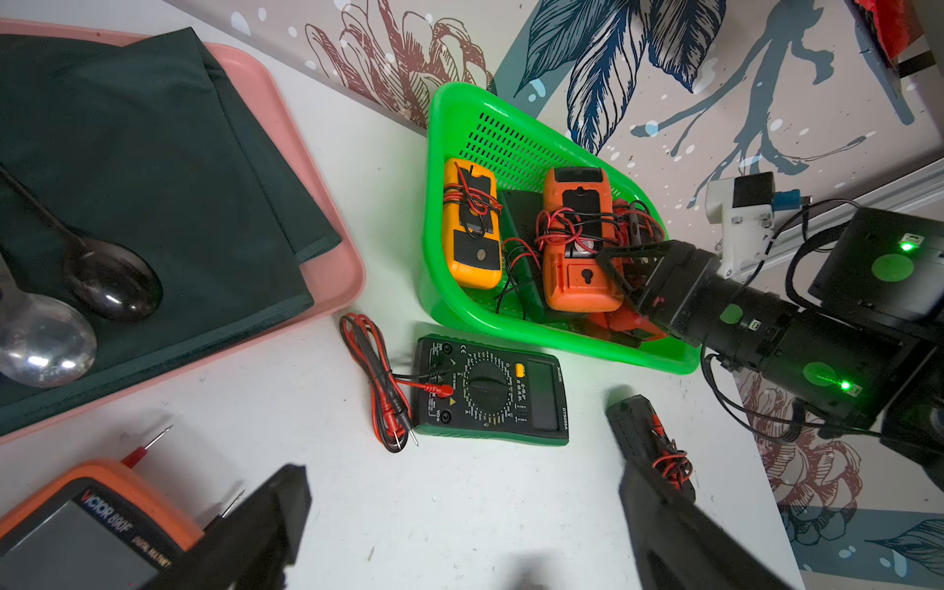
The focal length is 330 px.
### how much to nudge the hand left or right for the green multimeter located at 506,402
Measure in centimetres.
3.8 cm to the right.

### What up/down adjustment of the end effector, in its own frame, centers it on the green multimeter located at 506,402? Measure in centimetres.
14.1 cm down.

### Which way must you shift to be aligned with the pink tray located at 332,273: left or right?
Left.

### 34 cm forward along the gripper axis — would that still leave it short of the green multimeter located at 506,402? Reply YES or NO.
NO.

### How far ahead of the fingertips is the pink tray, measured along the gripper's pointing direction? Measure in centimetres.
~20.7 cm.

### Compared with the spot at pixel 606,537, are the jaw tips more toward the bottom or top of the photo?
Top.

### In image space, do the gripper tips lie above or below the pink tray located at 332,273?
Below.

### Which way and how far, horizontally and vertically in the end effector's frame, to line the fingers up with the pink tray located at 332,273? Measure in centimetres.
11.9 cm to the left, 3.4 cm down.

